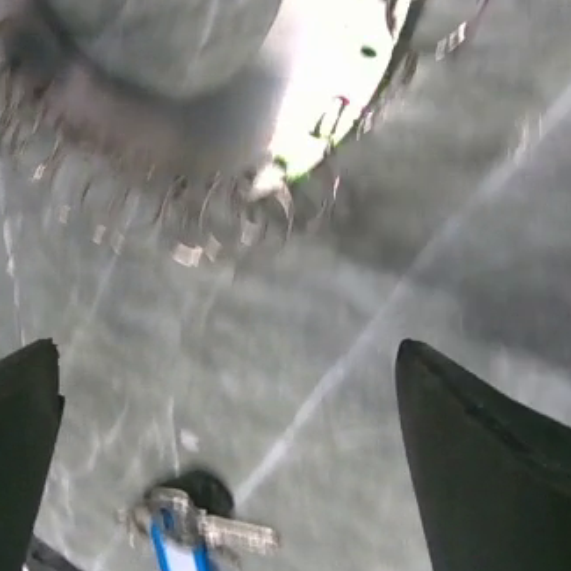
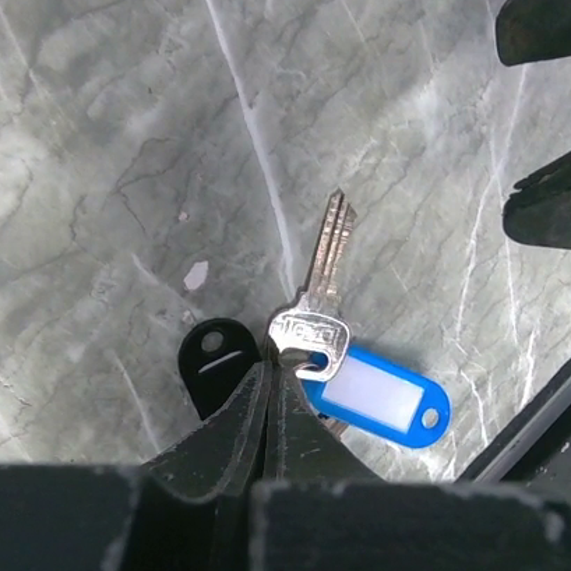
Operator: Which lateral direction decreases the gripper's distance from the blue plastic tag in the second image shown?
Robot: Right
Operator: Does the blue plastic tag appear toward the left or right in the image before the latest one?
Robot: Left
